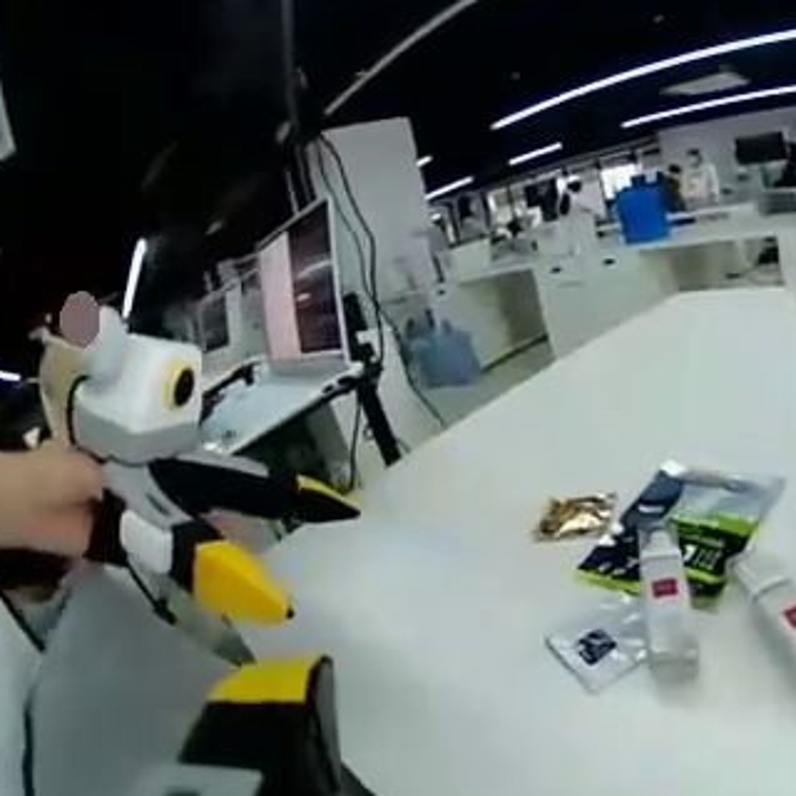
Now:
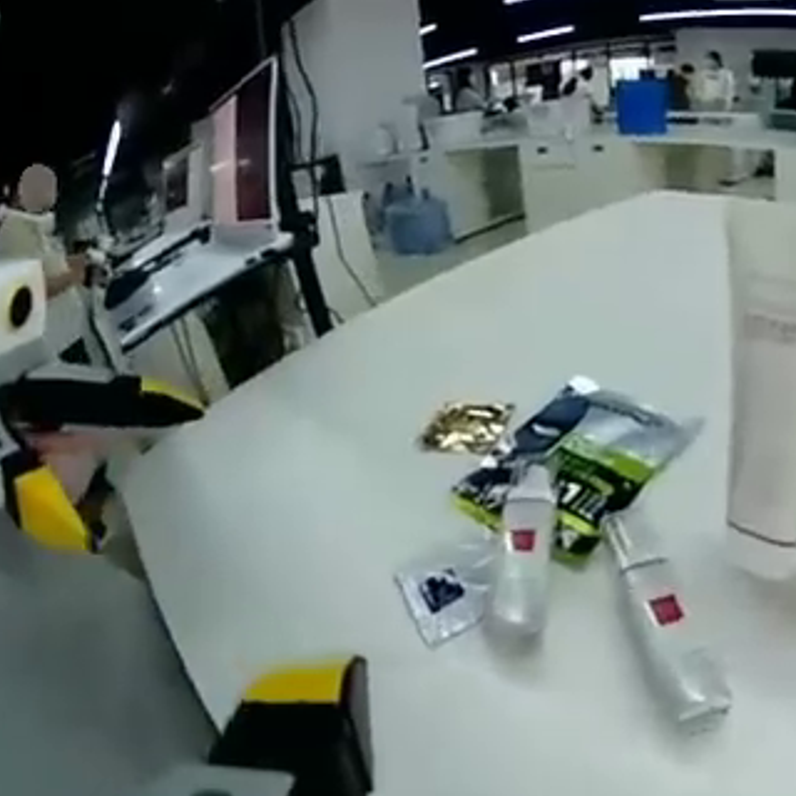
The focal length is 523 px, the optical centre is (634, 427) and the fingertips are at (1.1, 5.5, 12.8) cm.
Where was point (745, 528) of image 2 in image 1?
out of view
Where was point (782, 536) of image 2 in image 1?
out of view
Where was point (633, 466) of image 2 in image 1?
[735, 524]
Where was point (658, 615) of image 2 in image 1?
[793, 622]
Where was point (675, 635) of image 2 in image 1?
out of view
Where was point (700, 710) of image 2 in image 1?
out of view
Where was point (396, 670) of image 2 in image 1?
[565, 714]
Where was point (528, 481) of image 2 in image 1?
[653, 544]
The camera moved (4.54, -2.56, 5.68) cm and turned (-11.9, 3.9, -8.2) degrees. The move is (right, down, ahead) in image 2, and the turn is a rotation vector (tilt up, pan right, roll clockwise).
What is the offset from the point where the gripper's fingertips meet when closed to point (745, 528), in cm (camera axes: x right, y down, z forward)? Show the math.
Same point in image 1: out of view, so can't triangulate
Depth by eye: about 24.8 cm
Right of the camera: about 5.4 cm
Down from the camera: about 4.9 cm
From the fingertips = (right, down, depth) - fingertips = (5.4, 4.9, 24.8) - (1.1, 5.5, 12.8) = (4.3, -0.6, 12.0) cm
Between the fingers? no
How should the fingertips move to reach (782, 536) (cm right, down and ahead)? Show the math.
Same point in image 1: out of view, so can't triangulate
Depth by eye: about 23.9 cm
Right of the camera: about 7.1 cm
Down from the camera: about 5.2 cm
From the fingertips = (right, down, depth) - fingertips = (7.1, 5.2, 23.9) - (1.1, 5.5, 12.8) = (6.0, -0.3, 11.1) cm
Between the fingers? no
